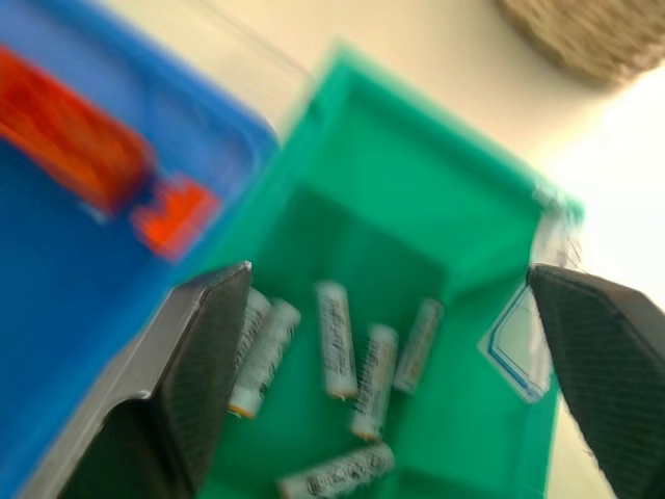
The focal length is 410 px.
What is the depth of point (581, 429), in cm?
7.7
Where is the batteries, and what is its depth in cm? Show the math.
Position in the image: (338, 338)
Edge pixels: (329, 281), (342, 399)
Span in pixels = √((342 − 329)² + (399 − 281)²) = 119 px
Physical span ≈ 5.6 cm
Depth = focal length × physical span ÷ span in pixels = 410 × 5.6 ÷ 119 = 19.3 cm
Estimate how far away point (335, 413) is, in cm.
19.4
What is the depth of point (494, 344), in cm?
16.6
